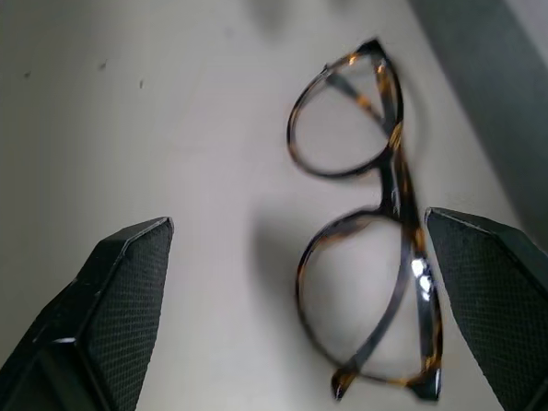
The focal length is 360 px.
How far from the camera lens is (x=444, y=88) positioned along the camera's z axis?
0.150 m

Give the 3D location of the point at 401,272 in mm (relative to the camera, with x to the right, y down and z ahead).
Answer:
(45, 24, 129)

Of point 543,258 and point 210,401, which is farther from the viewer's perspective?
point 210,401

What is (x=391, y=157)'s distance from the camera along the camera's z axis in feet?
0.467

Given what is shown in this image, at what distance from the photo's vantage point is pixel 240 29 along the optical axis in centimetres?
17.0

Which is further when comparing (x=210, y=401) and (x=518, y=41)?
(x=518, y=41)

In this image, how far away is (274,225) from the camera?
13.9 centimetres

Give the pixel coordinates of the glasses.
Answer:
(369, 216)

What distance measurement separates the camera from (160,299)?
8.7 centimetres

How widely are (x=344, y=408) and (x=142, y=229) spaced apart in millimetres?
88

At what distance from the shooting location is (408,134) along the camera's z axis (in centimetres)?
14.5

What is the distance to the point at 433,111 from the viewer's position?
14.8 centimetres

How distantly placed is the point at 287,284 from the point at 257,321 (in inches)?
0.66

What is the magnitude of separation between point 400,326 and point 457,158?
67mm

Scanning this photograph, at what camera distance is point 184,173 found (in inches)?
5.84

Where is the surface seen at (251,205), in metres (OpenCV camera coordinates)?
(-0.009, 0.000, 0.142)

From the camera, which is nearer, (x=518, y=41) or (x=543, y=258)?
(x=543, y=258)

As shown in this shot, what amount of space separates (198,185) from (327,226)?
2.12 inches
